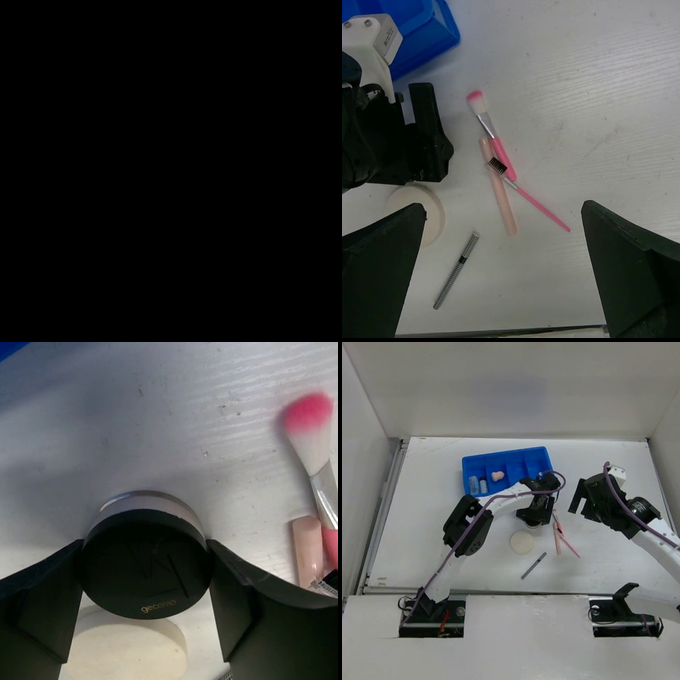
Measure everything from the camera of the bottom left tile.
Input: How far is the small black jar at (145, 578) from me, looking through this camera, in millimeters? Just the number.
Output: 123
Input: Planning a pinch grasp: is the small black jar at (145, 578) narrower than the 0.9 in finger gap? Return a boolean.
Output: false
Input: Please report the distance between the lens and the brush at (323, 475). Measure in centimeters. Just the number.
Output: 12.4
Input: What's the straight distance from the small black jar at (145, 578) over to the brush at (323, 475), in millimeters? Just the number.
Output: 93
